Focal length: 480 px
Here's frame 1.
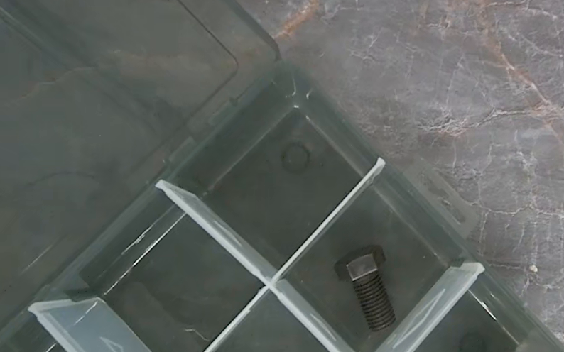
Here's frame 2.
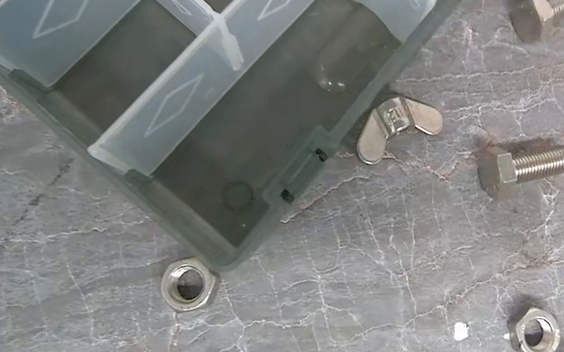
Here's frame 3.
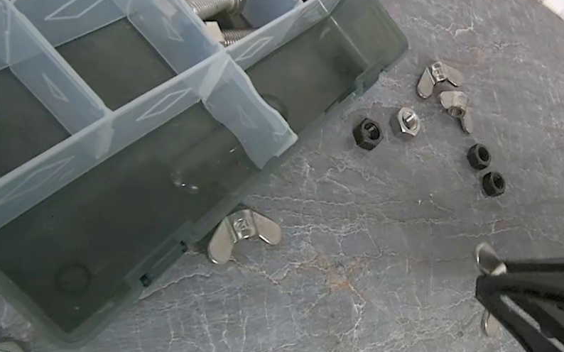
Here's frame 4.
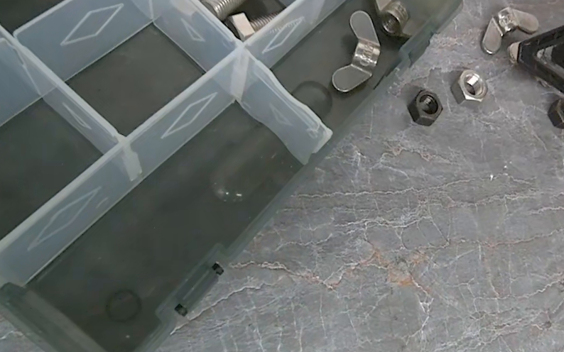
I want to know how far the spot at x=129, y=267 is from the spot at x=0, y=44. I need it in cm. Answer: 11 centimetres.
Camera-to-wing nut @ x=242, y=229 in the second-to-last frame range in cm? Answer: 30 centimetres.
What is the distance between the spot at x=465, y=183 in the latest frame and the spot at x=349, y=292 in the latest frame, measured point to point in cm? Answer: 11 centimetres.
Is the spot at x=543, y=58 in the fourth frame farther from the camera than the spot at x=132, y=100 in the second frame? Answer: Yes.
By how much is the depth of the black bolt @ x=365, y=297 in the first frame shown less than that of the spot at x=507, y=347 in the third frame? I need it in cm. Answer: 13 centimetres.
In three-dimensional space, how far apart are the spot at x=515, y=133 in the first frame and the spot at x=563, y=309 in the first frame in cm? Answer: 10 centimetres.
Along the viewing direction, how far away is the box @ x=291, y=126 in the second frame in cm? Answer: 26 centimetres.
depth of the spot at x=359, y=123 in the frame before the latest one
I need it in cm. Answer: 39 centimetres.
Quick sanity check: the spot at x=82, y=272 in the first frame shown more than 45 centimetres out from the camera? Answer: No.
